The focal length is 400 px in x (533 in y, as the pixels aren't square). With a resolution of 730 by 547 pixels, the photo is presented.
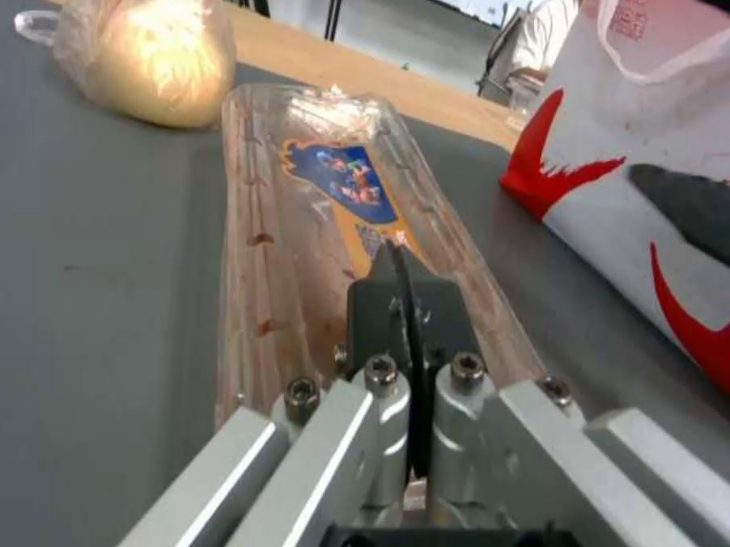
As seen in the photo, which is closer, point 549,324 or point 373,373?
point 373,373

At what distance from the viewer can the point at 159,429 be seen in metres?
0.118

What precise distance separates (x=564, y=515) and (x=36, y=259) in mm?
177

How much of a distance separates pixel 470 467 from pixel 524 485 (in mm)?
18

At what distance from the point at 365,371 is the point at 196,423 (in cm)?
6.1

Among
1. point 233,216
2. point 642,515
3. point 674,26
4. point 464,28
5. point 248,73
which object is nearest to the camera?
point 642,515

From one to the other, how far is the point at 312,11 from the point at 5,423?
115.13 inches

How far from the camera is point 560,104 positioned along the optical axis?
328mm

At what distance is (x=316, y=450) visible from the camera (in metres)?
0.076

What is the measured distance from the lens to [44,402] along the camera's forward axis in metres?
0.111

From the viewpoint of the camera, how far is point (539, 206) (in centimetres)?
35.2

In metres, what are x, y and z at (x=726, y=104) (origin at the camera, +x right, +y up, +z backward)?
(0.198, 0.069, -0.215)

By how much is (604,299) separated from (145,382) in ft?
0.980

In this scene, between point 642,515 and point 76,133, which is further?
point 76,133

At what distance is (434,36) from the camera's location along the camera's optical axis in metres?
2.977

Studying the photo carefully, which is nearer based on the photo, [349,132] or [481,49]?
[349,132]

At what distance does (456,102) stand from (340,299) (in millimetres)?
526

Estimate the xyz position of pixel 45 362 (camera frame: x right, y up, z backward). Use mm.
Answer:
(-98, -21, -119)

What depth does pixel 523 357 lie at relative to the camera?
20.9cm

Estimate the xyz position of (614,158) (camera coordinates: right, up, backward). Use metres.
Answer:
(0.175, 0.061, -0.275)

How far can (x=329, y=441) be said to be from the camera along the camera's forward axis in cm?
7.9

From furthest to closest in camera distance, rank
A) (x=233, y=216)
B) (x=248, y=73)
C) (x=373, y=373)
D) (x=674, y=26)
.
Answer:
(x=248, y=73), (x=674, y=26), (x=233, y=216), (x=373, y=373)

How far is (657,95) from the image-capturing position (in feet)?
0.798
